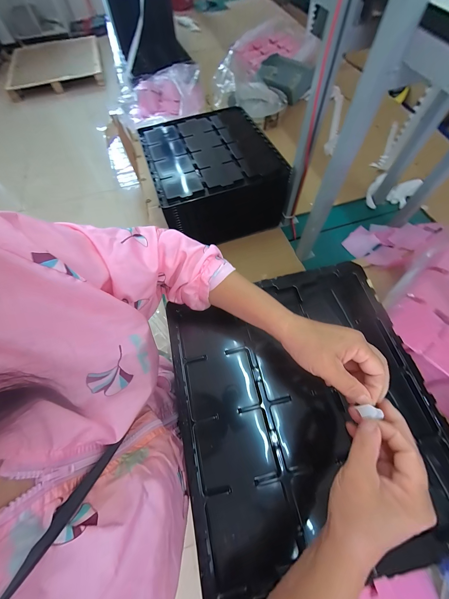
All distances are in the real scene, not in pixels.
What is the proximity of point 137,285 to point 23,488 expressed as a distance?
170 mm

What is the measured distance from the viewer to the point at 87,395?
19.2cm

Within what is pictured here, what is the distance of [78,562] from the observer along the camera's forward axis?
15.2 cm

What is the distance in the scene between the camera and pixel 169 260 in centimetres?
27.5

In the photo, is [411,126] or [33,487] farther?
[411,126]

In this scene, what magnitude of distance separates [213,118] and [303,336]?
0.77m

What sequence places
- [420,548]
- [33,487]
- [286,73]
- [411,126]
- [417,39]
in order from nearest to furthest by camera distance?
1. [33,487]
2. [420,548]
3. [417,39]
4. [411,126]
5. [286,73]

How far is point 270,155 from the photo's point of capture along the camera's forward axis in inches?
23.83

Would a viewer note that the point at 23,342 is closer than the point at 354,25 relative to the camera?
Yes

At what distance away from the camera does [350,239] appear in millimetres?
682

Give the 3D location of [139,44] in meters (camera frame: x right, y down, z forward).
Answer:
(-0.426, -1.272, 1.118)

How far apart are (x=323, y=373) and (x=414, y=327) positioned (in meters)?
0.35

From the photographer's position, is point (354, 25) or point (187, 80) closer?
point (354, 25)

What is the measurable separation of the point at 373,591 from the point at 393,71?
79.4 cm

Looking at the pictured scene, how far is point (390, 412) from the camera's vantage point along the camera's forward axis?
23.3 centimetres

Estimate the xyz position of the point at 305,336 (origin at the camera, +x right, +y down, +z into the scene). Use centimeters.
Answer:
(8.4, 3.9, 23.2)

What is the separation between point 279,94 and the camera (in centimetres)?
102.7

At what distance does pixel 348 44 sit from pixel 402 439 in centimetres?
59.8

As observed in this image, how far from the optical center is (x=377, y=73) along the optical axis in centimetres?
31.2

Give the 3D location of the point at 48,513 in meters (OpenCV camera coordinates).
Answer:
(-0.112, 0.137, 0.143)

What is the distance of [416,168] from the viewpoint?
856mm

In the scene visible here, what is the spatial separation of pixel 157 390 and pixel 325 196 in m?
0.51

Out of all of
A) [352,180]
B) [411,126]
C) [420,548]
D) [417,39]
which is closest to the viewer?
[420,548]
